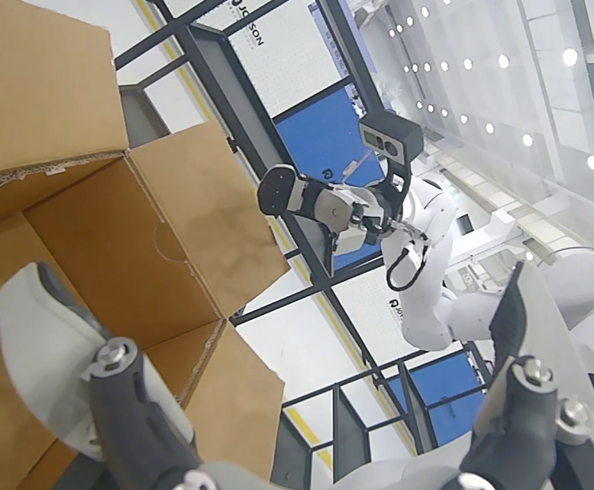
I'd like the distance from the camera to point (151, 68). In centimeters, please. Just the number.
237.5
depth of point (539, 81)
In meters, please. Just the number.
5.246
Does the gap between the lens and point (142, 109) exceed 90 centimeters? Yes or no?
yes
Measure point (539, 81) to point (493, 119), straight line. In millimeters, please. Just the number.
1233
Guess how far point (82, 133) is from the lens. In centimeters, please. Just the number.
34.5
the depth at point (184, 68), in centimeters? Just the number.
278.3
